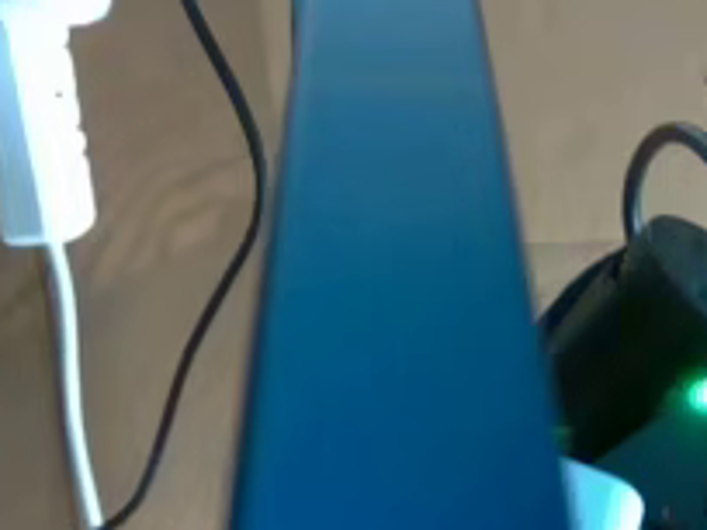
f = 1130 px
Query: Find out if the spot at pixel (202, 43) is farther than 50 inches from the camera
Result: No
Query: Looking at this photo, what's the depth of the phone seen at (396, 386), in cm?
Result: About 6.2 centimetres
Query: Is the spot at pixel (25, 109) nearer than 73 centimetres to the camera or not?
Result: Yes
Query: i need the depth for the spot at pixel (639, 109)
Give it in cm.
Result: About 93.1 centimetres
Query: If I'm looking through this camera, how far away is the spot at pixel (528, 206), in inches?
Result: About 38.1 inches
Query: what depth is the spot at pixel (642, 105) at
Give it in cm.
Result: About 93.0 centimetres
